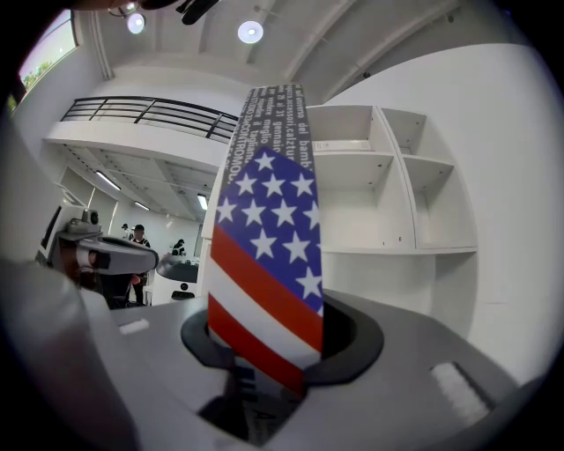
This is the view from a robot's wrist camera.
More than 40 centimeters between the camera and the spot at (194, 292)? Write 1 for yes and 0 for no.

1

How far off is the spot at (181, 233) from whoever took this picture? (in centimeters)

approx. 470.0 centimeters

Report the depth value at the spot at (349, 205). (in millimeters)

approx. 581 millimeters

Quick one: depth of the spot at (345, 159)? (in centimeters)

approx. 41.9 centimeters

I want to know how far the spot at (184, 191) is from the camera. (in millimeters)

approx. 2832 millimeters

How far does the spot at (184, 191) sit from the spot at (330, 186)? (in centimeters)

approx. 353.9 centimeters

